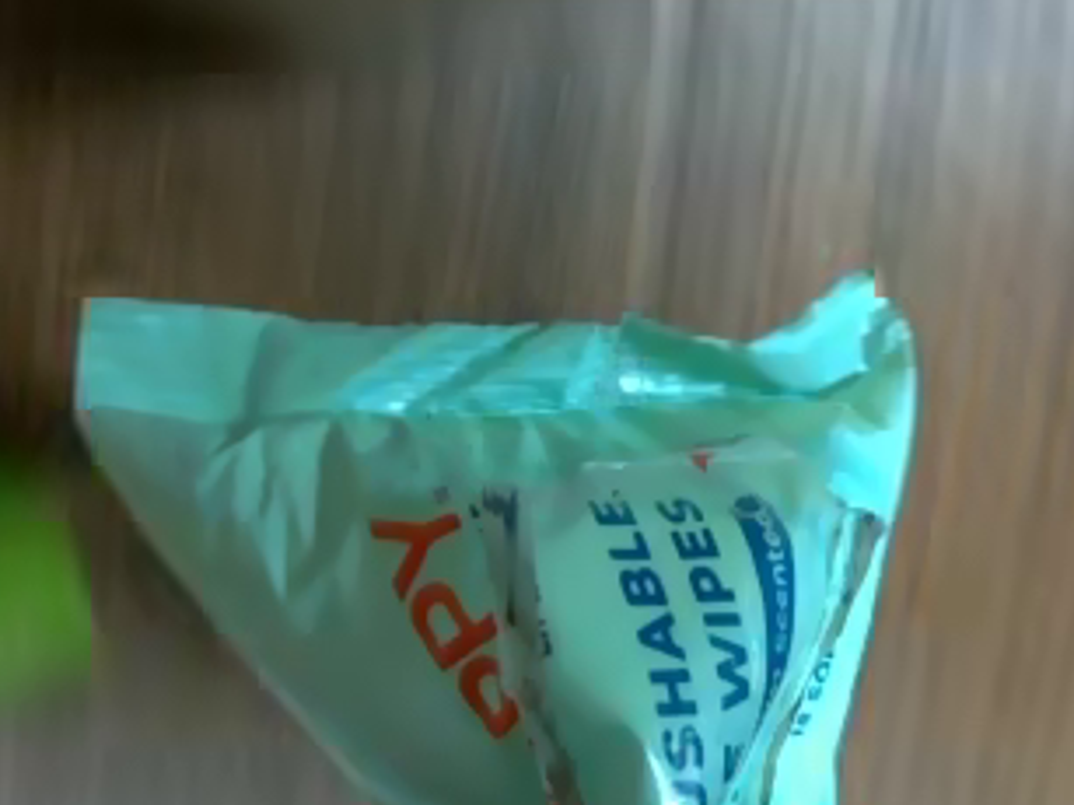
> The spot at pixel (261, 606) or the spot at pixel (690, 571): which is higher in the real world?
spot at pixel (690, 571)
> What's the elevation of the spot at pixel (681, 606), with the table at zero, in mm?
107
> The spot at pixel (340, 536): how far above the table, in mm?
84
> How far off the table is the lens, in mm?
178
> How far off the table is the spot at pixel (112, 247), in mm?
0
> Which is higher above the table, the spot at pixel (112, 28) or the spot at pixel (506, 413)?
spot at pixel (506, 413)
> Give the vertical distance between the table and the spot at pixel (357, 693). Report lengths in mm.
90
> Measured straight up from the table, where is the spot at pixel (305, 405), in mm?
74
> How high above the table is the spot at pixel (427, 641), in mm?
93
